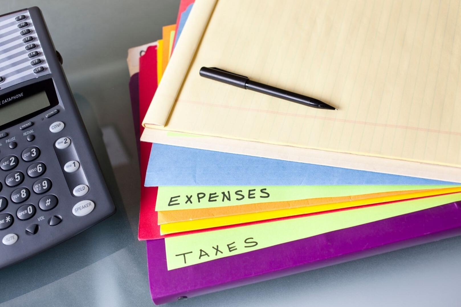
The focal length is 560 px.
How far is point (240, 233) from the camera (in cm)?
51.7
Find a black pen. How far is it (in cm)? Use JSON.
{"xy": [260, 87], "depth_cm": 54.0}
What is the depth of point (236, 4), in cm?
60.8
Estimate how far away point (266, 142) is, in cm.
52.4
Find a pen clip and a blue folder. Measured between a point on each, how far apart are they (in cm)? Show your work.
Pen clip: pixel (229, 72), depth ≈ 55.5 cm
Blue folder: pixel (253, 171), depth ≈ 52.4 cm
Offset across the image ≈ 9.9 cm
Depth offset = 55.5 - 52.4 = 3.1 cm
Straight-line distance = √(offset across the image² + depth offset²) = √(9.9² + 3.1²) = 10.4 cm
